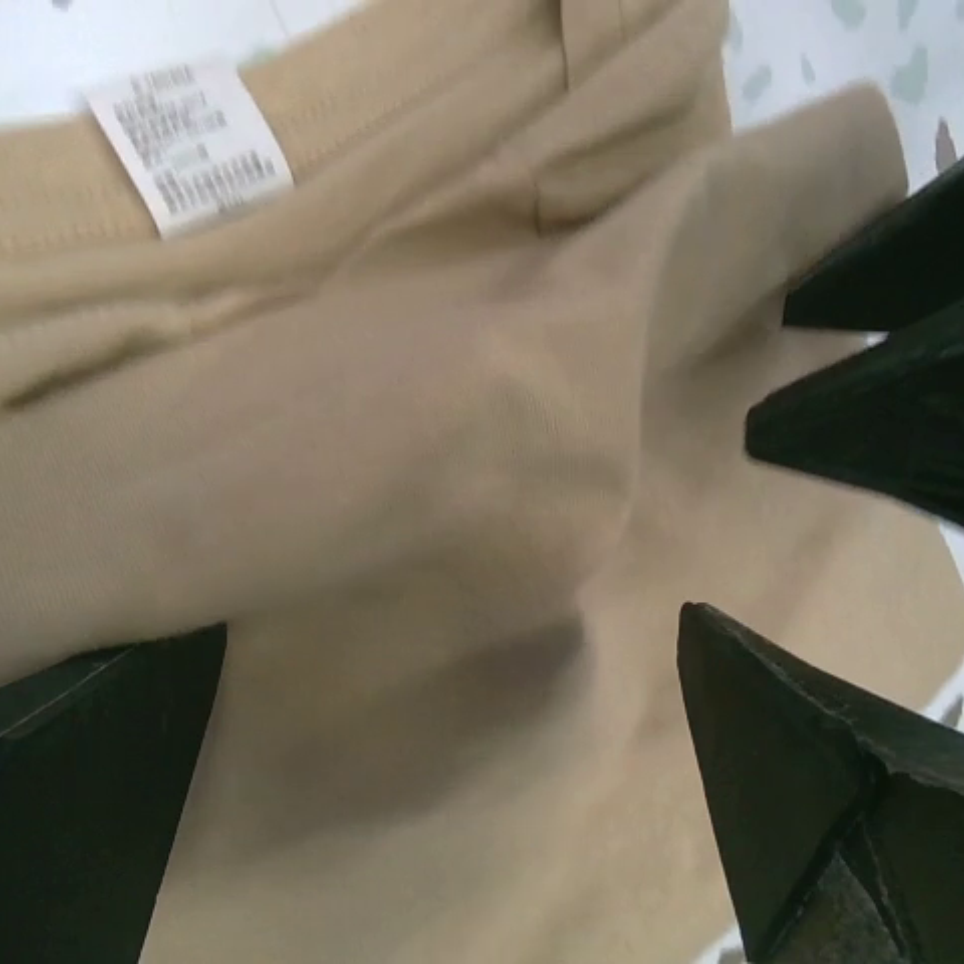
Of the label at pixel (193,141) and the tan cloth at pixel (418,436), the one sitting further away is the label.
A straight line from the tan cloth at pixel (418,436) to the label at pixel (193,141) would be 3 inches long.
